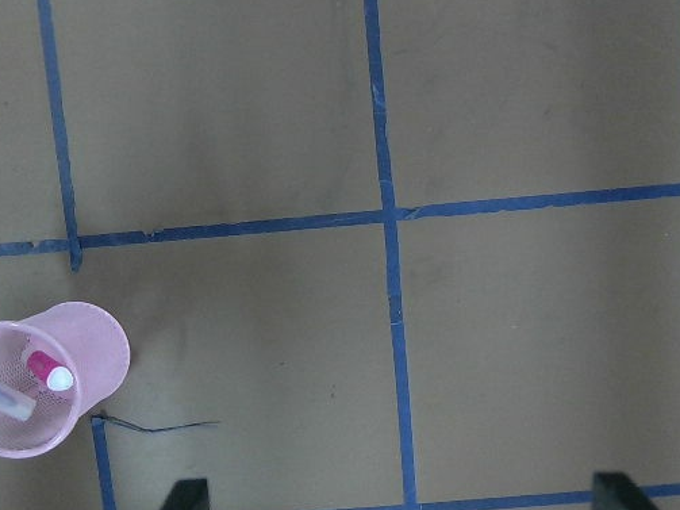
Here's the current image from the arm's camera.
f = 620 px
The distance from the camera to the white end cap at (11, 402) is 40cm.
The photo places the spot at (72, 34) at a depth of 47cm.
The distance separating the spot at (645, 10) and the white end cap at (11, 402) is roughly 52cm.
The z-distance from the camera to the spot at (553, 46) is 46cm.
Going straight from the spot at (569, 455) to the spot at (23, 16) covers 54cm.
Judging by eye, the spot at (402, 107) is 47cm from the camera.
The z-distance from the camera to the spot at (375, 104) is 47cm.
The distance separating the spot at (375, 104) and the spot at (553, 46) is roughly 14cm.
